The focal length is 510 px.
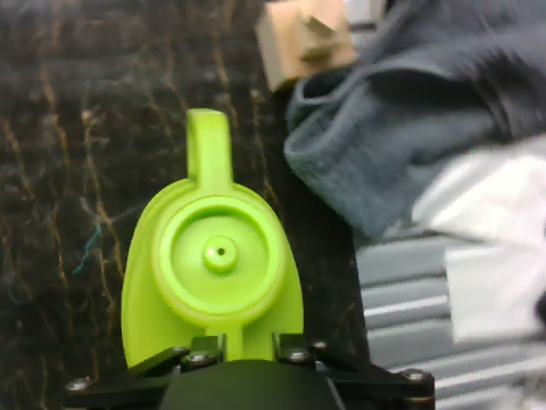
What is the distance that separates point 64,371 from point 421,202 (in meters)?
0.35

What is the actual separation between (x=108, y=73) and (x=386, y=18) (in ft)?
0.85

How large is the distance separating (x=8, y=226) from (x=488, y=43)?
1.448 feet

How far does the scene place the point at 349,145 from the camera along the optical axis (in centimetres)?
41.5

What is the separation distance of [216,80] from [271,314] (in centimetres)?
23.9

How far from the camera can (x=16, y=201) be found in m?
0.43

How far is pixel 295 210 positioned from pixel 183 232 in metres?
0.18

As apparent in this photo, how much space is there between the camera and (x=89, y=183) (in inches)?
17.29

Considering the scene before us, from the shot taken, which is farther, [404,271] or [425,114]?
[404,271]

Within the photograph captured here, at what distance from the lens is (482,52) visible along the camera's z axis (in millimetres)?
457

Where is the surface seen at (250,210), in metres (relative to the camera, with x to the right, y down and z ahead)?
(-0.013, 0.003, 0.311)

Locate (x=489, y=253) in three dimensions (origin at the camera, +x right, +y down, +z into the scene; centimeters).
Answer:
(20.8, 4.6, 50.2)

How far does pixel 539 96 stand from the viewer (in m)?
0.47

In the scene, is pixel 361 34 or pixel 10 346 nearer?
pixel 10 346

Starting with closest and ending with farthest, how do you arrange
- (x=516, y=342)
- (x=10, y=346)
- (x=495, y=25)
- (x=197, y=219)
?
(x=197, y=219), (x=10, y=346), (x=495, y=25), (x=516, y=342)

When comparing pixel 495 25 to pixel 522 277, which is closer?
pixel 495 25

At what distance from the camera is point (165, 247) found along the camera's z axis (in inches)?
11.56

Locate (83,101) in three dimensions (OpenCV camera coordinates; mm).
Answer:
(-165, -89, 442)

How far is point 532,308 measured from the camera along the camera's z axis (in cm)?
51.0

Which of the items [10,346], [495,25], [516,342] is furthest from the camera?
[516,342]

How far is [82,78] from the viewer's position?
44.3 centimetres

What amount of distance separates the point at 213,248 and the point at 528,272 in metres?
0.36

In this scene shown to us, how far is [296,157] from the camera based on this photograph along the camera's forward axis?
41.3cm
